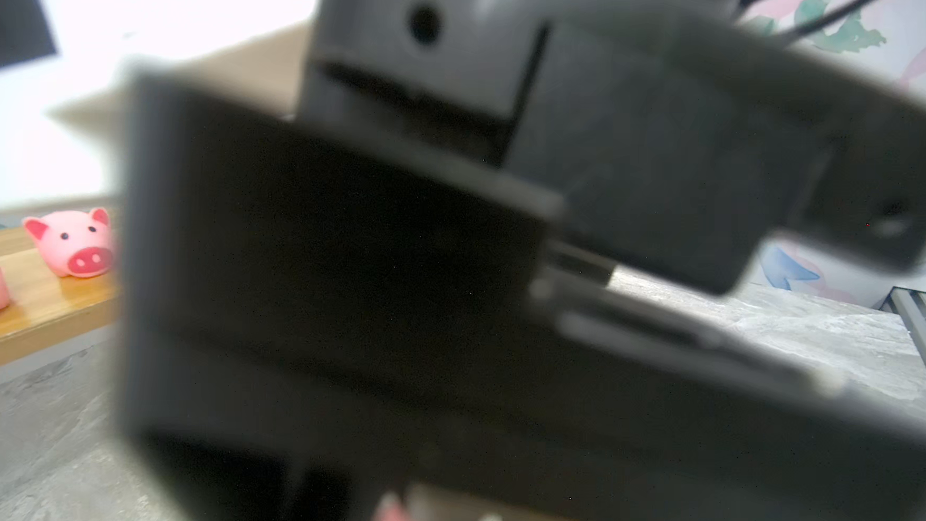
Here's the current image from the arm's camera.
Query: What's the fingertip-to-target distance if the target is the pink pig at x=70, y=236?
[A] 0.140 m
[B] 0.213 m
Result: B
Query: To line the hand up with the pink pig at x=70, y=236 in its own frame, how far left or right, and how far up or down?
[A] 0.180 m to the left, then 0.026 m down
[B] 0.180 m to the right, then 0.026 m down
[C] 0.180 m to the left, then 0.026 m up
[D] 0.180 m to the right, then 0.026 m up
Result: C
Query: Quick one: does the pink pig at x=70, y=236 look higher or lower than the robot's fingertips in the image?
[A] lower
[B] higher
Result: B
